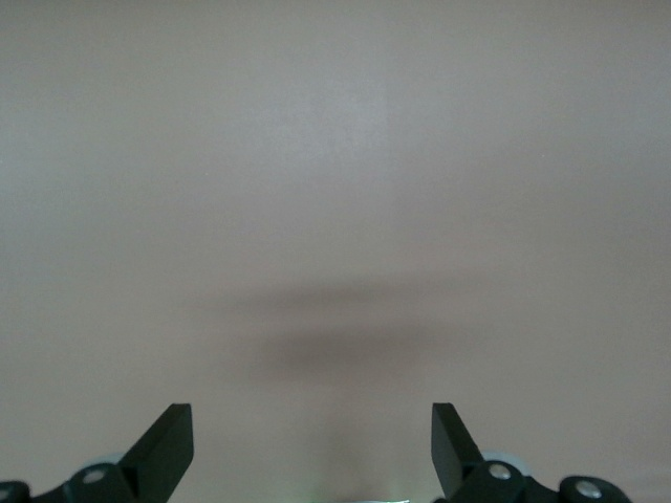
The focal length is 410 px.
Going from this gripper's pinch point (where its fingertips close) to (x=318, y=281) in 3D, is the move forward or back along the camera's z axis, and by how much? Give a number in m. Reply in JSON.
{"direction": "forward", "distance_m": 0.439}

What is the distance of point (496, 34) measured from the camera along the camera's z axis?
54.2cm

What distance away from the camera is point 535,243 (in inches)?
23.20

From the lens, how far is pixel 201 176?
581mm

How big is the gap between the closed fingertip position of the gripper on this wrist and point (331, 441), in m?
0.54

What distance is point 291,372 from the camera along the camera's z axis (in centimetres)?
62.8

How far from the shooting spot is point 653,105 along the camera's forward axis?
1.820 feet

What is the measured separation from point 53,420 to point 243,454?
31.0 cm

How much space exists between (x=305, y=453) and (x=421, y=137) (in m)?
0.52

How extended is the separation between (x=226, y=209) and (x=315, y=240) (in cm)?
13.5

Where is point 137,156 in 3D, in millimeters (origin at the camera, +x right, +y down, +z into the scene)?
(-287, -142, 577)

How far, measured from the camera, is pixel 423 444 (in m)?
0.65

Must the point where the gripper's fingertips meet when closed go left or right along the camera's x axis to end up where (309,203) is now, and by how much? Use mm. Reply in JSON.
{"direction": "left", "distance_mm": 31}

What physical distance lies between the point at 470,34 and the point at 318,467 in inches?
27.00

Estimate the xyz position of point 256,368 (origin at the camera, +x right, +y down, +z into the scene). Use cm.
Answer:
(-12.8, 17.4, 62.8)

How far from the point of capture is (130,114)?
0.57 m

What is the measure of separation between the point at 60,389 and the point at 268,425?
0.34 m

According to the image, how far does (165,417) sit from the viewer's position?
145mm

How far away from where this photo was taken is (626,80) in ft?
1.80

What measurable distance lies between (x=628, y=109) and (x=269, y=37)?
502 millimetres

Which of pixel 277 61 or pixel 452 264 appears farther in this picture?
pixel 452 264

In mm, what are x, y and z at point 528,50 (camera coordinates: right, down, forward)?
(257, -278, 545)

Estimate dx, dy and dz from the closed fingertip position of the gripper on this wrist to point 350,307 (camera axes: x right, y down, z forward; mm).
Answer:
(28, 15, 446)

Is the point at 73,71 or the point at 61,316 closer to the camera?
the point at 73,71

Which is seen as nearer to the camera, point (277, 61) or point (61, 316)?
point (277, 61)
